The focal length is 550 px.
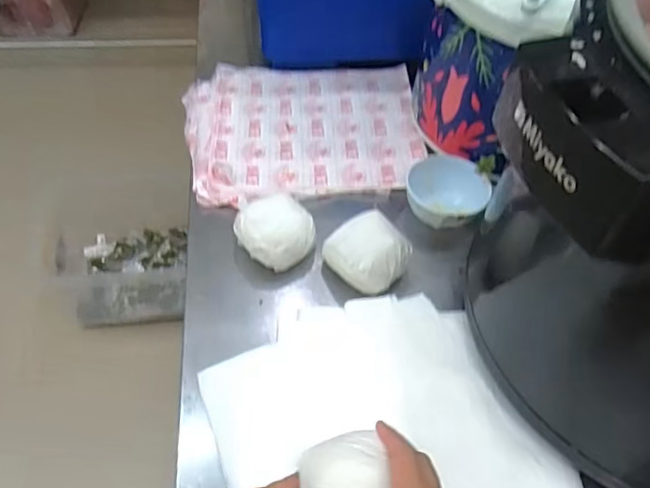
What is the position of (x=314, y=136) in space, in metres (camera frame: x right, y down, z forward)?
(-0.015, -0.142, 0.742)

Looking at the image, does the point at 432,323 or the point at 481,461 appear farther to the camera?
the point at 432,323

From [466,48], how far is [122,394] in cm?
119.7

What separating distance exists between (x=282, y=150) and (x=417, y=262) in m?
0.226

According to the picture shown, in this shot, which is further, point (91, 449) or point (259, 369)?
point (91, 449)

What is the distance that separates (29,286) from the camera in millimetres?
1317

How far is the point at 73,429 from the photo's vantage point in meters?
1.302

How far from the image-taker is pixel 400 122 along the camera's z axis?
0.772 metres

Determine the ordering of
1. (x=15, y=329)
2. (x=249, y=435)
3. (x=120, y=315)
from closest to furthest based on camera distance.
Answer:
(x=249, y=435) → (x=15, y=329) → (x=120, y=315)

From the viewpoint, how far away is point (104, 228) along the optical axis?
65.00 inches

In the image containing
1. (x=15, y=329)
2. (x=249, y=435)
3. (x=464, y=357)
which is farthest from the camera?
(x=15, y=329)

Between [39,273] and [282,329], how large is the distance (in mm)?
1059

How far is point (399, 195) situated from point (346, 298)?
16.9 centimetres

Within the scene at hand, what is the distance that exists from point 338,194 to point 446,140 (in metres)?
0.142

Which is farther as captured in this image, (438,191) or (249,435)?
(438,191)

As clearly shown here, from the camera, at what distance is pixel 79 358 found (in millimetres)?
1351

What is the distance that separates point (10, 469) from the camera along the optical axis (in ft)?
3.998

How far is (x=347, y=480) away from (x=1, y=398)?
1.155 metres

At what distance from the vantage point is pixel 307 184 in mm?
687

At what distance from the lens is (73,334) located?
1.351 m

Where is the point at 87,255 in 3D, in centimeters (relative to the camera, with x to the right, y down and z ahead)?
(-70.3, 3.4, 158.1)

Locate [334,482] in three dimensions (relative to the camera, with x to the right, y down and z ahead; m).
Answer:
(0.006, 0.162, 0.370)

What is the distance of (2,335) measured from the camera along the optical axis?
48.37 inches
